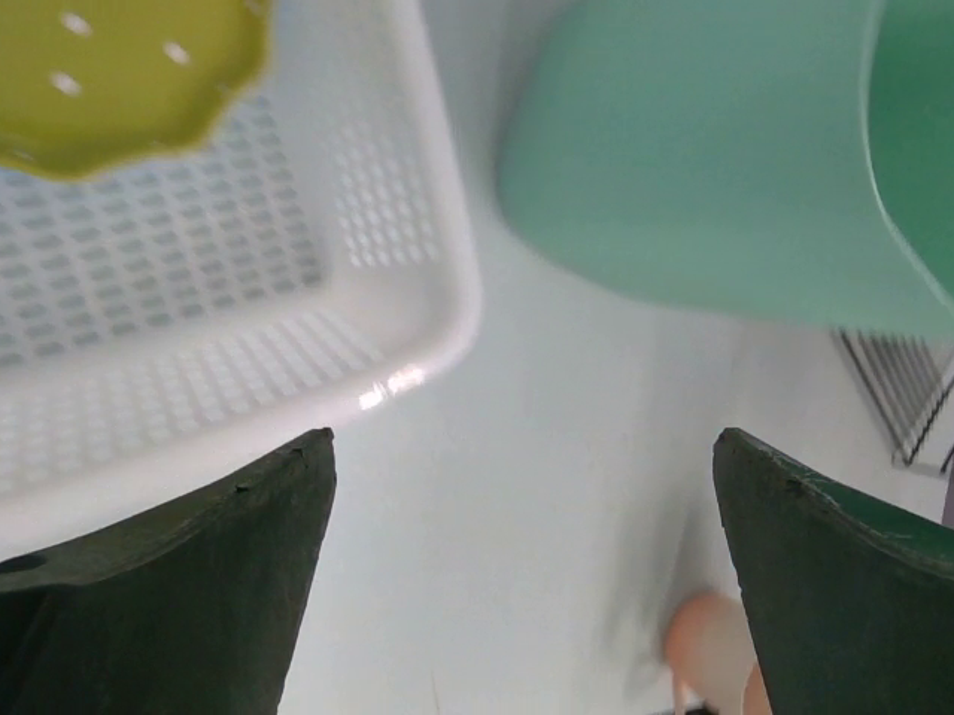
Question: Would you say the gripper sits to the left of the white basket at (x=164, y=313)? True or false?
Answer: False.

Question: If we want the gripper closer to the glossy lime plate at (x=54, y=88), do we nudge it right or left?
Answer: Left.

Question: For moving the glossy lime plate at (x=54, y=88) to the white basket at (x=164, y=313), state the direction in the image: up or down.
Answer: Down.

